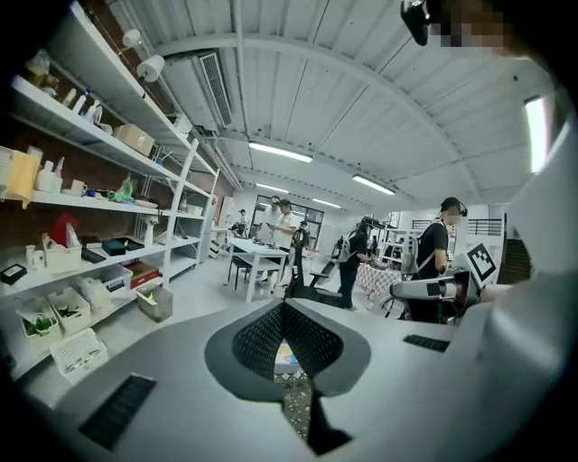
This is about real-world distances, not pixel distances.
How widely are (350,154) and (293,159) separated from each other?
136.7 centimetres

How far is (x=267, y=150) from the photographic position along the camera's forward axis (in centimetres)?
225.0

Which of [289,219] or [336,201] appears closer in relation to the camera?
[289,219]

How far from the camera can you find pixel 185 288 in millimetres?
1584

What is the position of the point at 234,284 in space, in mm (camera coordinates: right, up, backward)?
(-880, -913, -2161)

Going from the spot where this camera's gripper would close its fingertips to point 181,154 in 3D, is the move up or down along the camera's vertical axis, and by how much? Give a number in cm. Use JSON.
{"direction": "up", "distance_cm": 114.9}

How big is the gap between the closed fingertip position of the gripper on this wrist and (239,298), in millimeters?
2041

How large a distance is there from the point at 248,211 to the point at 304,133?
336.5cm

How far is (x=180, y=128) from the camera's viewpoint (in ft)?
3.44

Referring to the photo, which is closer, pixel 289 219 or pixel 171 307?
pixel 171 307

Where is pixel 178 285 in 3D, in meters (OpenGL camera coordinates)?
(-1.541, -0.778, -1.577)

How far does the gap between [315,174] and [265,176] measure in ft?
5.63

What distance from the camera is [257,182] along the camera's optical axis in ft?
15.11

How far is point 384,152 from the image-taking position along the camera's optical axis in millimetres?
1951

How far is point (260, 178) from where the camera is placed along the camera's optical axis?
14.345 feet

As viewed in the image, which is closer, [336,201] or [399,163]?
[399,163]

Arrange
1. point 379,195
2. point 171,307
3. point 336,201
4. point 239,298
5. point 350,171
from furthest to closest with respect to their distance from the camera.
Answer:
point 336,201 > point 379,195 > point 350,171 > point 239,298 > point 171,307

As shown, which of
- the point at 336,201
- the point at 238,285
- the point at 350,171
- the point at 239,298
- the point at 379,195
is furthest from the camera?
the point at 336,201

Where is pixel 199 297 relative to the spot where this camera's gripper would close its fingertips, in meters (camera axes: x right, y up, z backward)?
(-1.146, -0.814, -1.399)

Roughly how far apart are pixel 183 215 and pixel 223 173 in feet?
9.45

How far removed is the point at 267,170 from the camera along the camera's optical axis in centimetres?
410.8

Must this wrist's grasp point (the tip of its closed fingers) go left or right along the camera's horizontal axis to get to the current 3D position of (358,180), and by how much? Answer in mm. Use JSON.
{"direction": "right", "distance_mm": 1532}

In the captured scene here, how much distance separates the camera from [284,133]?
219.9 cm

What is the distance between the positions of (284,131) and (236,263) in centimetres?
247.0

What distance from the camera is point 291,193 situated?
482.7cm

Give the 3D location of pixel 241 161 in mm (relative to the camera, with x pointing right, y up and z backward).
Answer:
(-1321, 2120, -3696)

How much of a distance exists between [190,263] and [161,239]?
2.819 feet
